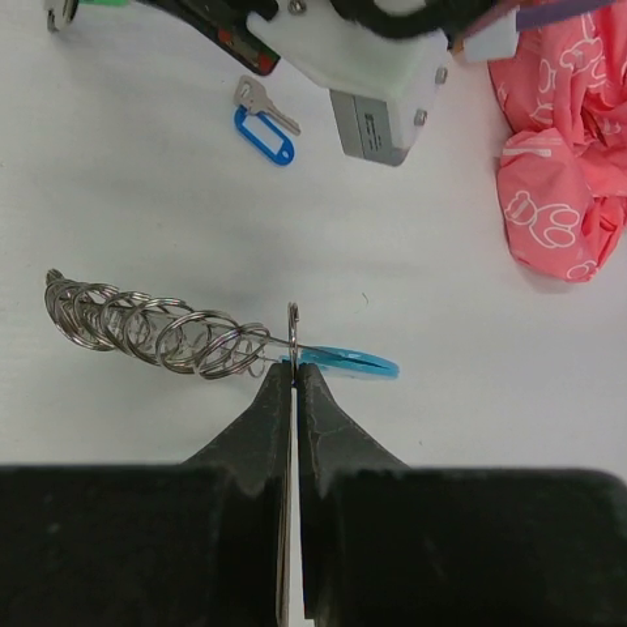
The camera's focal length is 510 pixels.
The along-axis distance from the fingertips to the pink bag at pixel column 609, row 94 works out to 13.4 inches.
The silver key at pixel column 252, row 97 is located 9.7 inches from the end effector's fingertips.
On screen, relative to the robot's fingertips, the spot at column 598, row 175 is higher.
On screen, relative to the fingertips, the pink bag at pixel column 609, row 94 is higher.
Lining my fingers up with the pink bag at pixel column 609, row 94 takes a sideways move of 10.6 inches right.
